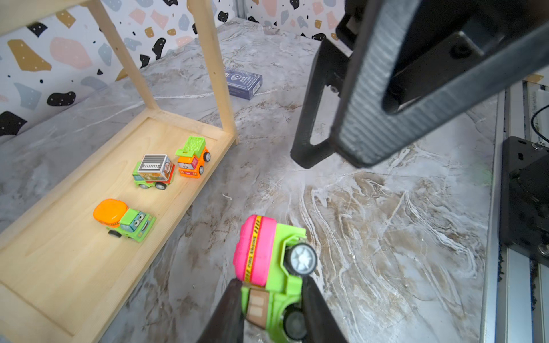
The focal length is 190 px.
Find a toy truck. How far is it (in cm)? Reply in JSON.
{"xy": [126, 222], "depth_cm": 20.3}
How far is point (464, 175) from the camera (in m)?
0.291
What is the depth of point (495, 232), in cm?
24.5
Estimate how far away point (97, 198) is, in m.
0.251
